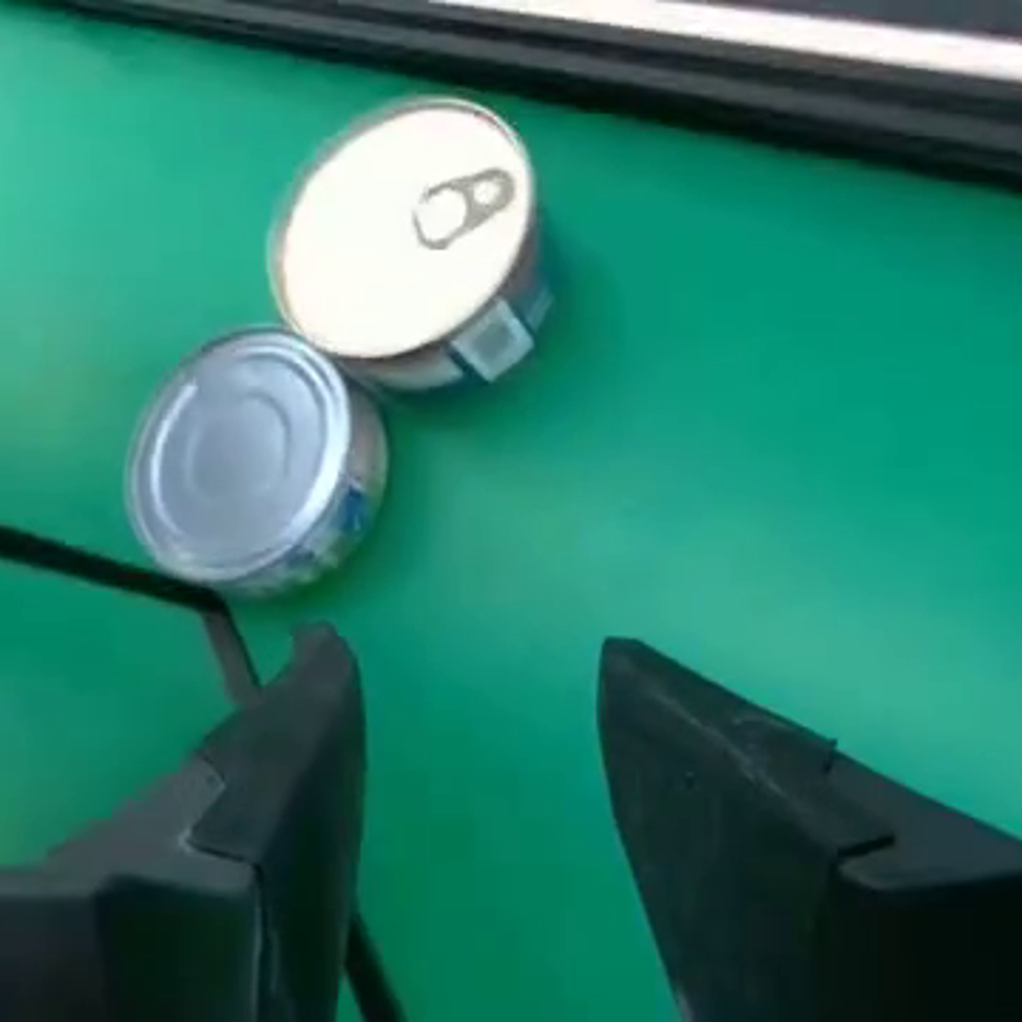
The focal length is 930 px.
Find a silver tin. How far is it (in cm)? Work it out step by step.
Location: (251, 455)
Edge pixels: (181, 574), (331, 364)
Size in the image = sqrt((331 - 181)^2 + (574 - 364)^2) = 258 px
Real size: about 8.2 cm
Distance from the camera = focal length * real size / size in the image = 930 * 8.2 / 258 = 29.6 cm
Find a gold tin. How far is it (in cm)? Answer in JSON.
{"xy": [410, 222], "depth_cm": 28.4}
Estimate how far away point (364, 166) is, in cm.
29.6
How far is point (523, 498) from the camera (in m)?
0.286
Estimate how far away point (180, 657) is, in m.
0.327
